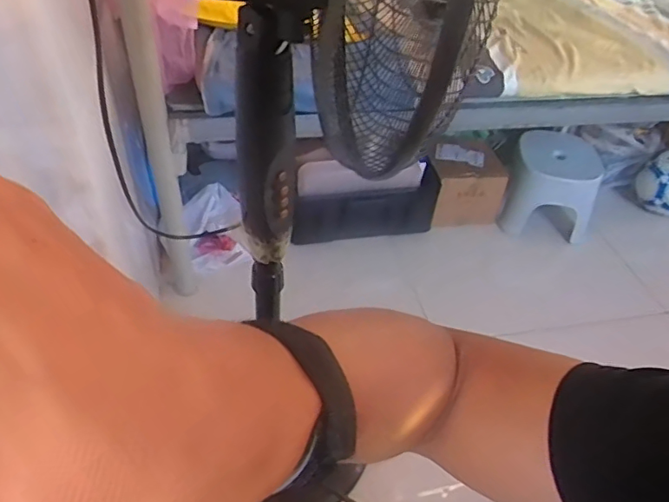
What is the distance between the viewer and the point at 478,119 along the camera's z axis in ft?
3.731

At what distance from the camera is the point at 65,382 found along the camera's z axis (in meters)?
0.113

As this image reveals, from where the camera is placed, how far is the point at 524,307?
1.588 metres

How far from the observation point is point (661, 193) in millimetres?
1531

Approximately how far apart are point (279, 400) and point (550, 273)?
1.513m

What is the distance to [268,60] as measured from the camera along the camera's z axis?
554 mm

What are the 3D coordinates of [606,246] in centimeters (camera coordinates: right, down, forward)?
(72.9, -1.3, 145.9)

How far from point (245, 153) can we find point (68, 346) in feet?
1.738

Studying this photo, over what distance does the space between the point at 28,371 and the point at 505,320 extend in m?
1.616

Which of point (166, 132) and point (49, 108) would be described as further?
point (166, 132)

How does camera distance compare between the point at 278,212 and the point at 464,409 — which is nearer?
the point at 464,409

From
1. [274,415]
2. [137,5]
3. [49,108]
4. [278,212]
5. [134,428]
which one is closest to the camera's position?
[134,428]

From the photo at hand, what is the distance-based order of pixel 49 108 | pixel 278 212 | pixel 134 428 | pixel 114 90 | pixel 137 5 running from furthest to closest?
pixel 114 90, pixel 137 5, pixel 278 212, pixel 49 108, pixel 134 428

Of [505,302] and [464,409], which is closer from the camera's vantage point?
[464,409]

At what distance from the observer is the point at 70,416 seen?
0.366ft

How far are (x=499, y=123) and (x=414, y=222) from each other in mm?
397

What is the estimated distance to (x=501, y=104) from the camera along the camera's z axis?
1093 millimetres

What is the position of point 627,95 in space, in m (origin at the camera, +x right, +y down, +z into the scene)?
(0.644, -0.340, 1.193)

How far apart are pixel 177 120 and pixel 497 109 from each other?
0.628m

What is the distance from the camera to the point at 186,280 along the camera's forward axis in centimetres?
128.4

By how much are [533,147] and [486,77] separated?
0.433m

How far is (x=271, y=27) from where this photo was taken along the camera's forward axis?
1.726 ft

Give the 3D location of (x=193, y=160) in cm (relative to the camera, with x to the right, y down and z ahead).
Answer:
(-41.9, -27.1, 163.2)
